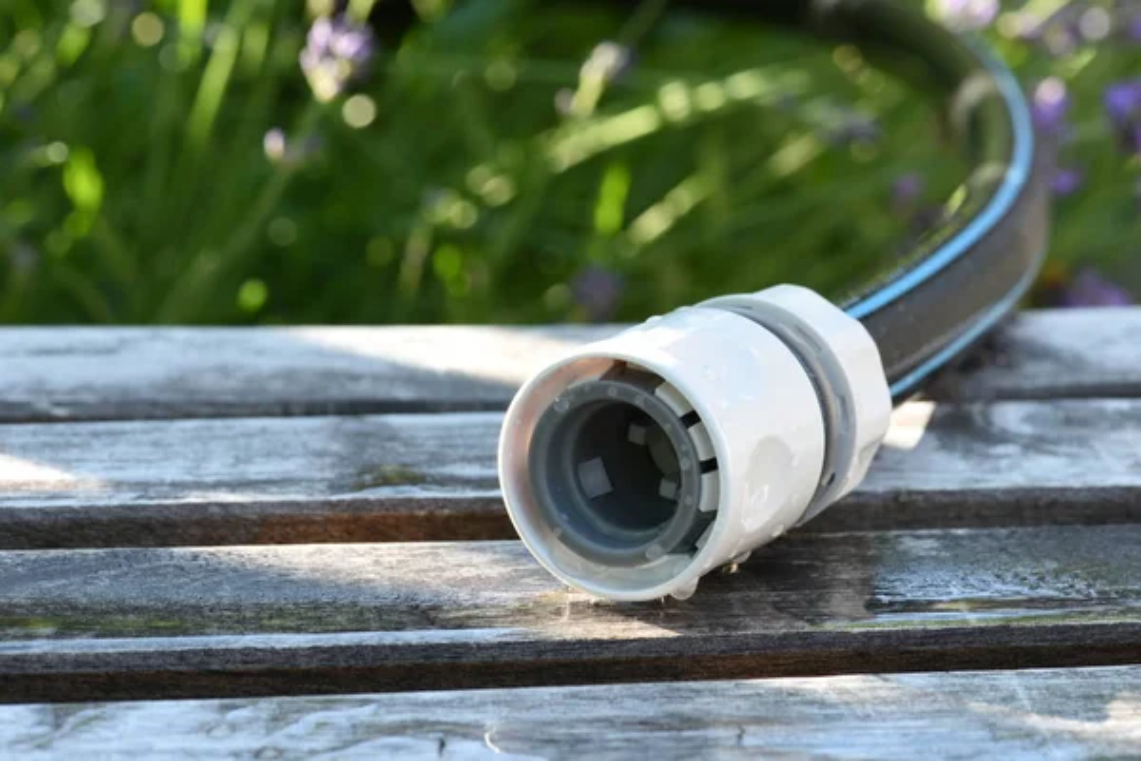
Q1. Work out which of the white plastic hose connector and the purple flower at (335, 56) is closer to the camera.
a: the purple flower b: the white plastic hose connector
A1. b

Q2. camera to pixel (105, 495) distance pls
a: 7.1 centimeters b: 21.6 centimeters c: 12.4 centimeters d: 37.9 centimeters
A2. d

Q3. What depth would a depth sensor at the camera report for pixel (632, 607)?
a: 60.4 centimeters b: 34.3 centimeters
A3. b

Q4. Determine the distance from the purple flower at (335, 56) to pixel (105, 495).
a: 31.6 centimeters b: 19.9 centimeters
A4. b

Q5. whether pixel (727, 6) is farther from the viewer than pixel (120, 643)
a: Yes b: No
A5. a

Q6. how far is it pixel (727, 6) to the white plastic hose connector at (693, 442)
a: 172.4 centimeters b: 41.9 centimeters c: 85.0 centimeters
A6. b

Q7. How far is pixel (120, 643) to pixel (632, 607)?
a: 0.9 centimeters b: 3.8 centimeters c: 7.7 centimeters d: 1.9 centimeters
A7. c

